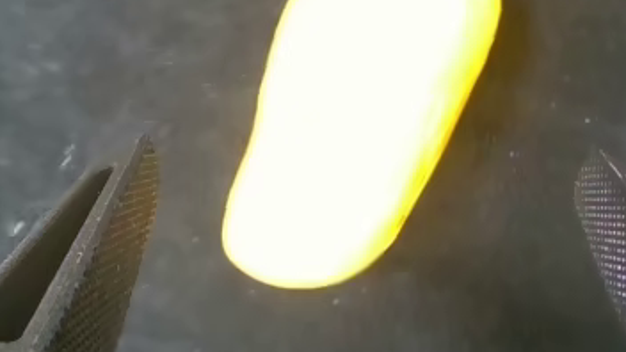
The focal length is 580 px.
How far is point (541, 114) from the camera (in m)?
0.190
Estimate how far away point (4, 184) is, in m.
0.236
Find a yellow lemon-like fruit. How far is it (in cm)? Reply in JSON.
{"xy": [392, 11], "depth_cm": 14.8}
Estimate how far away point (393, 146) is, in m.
0.157
